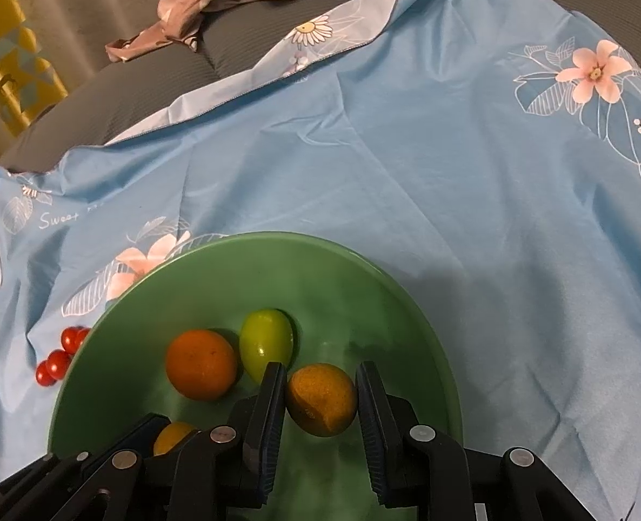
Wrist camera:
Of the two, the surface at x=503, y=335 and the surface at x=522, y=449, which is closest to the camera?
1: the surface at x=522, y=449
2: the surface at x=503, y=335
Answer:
1
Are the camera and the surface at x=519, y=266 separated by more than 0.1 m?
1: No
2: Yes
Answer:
2
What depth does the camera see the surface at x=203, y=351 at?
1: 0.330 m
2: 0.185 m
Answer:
2
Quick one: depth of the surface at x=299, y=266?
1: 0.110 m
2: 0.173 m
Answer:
2
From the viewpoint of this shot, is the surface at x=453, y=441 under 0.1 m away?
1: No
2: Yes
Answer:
2
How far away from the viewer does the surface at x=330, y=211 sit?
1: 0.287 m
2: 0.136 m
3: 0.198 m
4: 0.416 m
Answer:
1
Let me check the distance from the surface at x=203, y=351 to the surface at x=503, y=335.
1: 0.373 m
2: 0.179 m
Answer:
2
